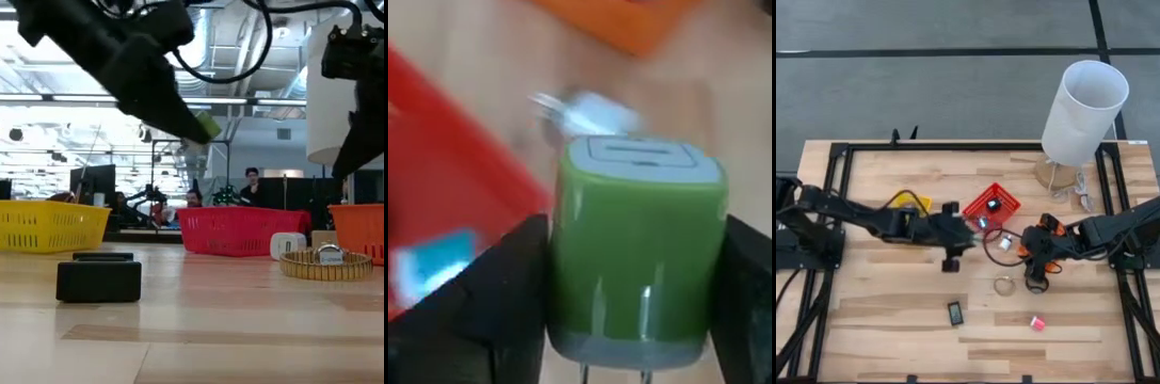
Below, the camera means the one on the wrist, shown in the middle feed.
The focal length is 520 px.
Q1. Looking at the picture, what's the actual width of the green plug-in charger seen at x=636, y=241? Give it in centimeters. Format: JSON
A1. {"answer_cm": 2.7}

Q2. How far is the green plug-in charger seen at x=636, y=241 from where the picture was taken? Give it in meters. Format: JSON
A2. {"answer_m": 0.083}

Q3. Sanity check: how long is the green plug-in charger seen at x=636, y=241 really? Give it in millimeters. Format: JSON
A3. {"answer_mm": 41}

